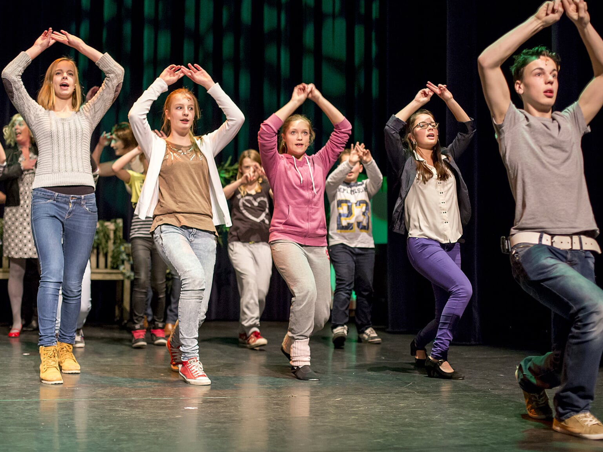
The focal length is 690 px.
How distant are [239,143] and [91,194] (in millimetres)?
4132

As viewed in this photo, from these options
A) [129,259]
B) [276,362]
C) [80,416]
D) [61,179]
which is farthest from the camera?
[129,259]

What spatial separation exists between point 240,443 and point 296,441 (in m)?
0.20

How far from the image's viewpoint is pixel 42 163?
3739 millimetres

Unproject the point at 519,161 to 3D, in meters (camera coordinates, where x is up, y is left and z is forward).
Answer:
(0.26, -0.86, 2.77)

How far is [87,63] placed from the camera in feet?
25.4

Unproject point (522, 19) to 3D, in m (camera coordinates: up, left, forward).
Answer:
(1.74, -1.85, 5.86)

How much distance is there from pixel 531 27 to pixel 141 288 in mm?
3873

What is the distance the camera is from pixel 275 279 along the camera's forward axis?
25.7 ft

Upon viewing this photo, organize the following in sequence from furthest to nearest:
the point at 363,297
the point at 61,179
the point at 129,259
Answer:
1. the point at 129,259
2. the point at 363,297
3. the point at 61,179

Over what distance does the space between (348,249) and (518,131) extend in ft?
10.3

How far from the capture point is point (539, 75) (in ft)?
9.16

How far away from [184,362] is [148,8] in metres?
5.32

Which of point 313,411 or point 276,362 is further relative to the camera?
point 276,362

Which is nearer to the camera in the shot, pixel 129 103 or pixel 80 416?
pixel 80 416

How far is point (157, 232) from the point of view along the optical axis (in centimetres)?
377

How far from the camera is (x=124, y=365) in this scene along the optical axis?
4298mm

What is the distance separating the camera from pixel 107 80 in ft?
12.9

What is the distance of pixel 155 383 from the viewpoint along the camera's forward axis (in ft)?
12.0

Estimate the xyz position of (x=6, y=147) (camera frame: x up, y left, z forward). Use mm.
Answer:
(861, 3250, 7591)

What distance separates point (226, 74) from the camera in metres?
7.93

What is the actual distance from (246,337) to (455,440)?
3137 millimetres
